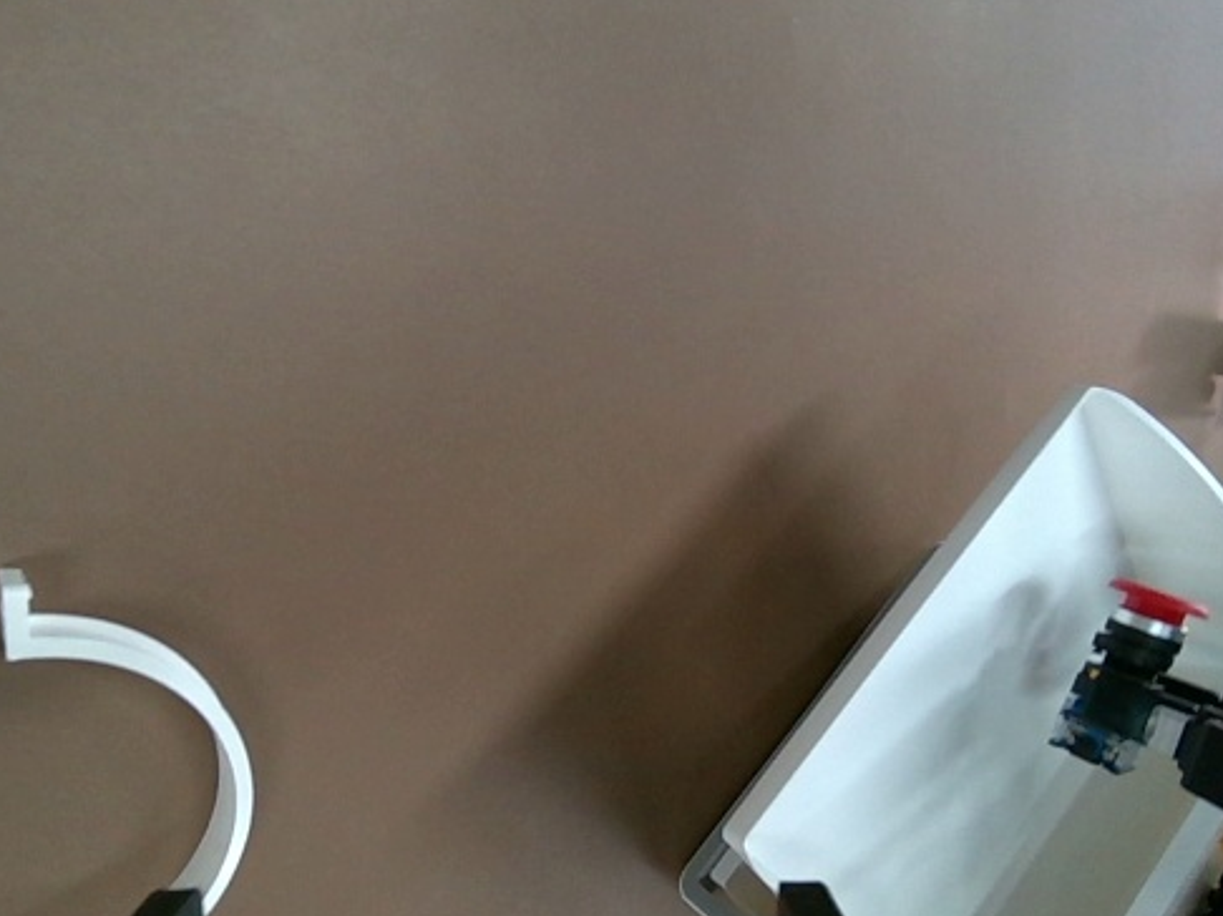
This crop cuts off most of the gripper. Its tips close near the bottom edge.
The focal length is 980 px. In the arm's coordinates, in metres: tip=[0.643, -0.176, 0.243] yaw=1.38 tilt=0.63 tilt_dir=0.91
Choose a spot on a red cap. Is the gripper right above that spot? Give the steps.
Red cap: pixel (1146, 602)
Where the gripper would land: (160, 516)
Gap right in the picture ≈ 0.397 m
Gap up in the picture ≈ -0.078 m
Picture right, in the arm's axes = (cos(yaw), sin(yaw)) = (cos(1.38), sin(1.38)) = (0.190, 0.982)
Picture up, in the arm's axes = (-sin(yaw), cos(yaw)) = (-0.982, 0.190)
Move = gap right * picture right + gap up * picture up = 0.397 * (0.190, 0.982) + (-0.078) * (-0.982, 0.190) = (0.152, 0.375) m
New position = tip + move = (0.643, -0.176) + (0.152, 0.375) = (0.795, 0.199) m
Length of the move = sqrt(0.152^2 + 0.375^2) = 0.405 m
Lined up (within 0.02 m)? 0.405 >= 0.02, so no
